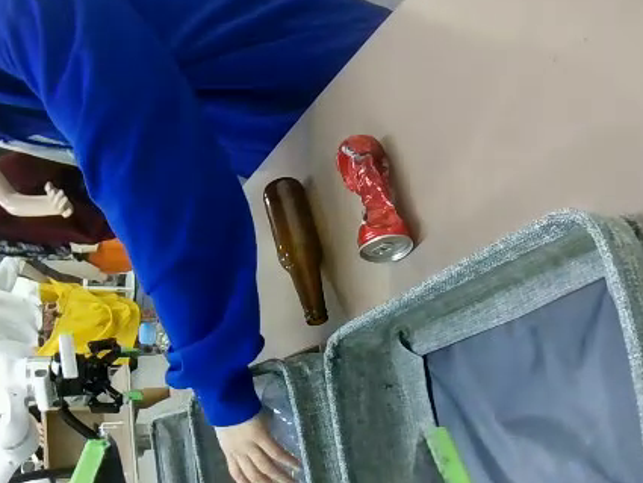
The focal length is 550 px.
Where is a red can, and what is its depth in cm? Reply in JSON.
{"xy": [374, 202], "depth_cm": 50.3}
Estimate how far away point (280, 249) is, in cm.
65.6
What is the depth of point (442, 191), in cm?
47.0
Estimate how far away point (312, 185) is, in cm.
68.3
